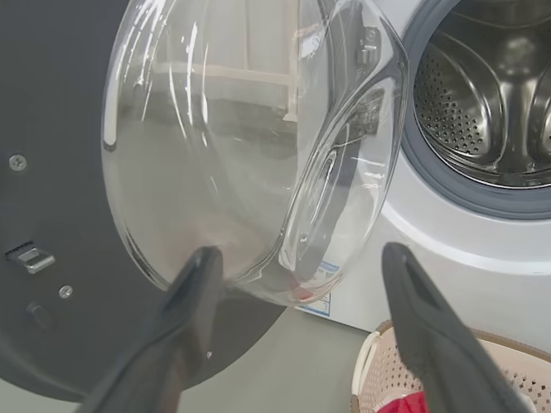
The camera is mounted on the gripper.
Q1. Locate the latch and estimate the distance from the camera (cm). (Use "not visible" if it's out of view.)
A1. (31, 258), 20 centimetres

Q2. How far does the camera sit from the spot at pixel (549, 408)? Measure in cm. A rough figure will do. Just the number.
A2. 52

Q3. Roughly how far is the spot at pixel (168, 194) from the spot at pixel (17, 167) in the actual scene? Measure in cm. A rough figure will do. Just the number.
A3. 8

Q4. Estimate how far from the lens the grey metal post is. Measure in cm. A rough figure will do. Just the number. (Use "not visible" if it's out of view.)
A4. not visible

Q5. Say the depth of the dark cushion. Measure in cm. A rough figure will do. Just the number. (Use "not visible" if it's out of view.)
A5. not visible

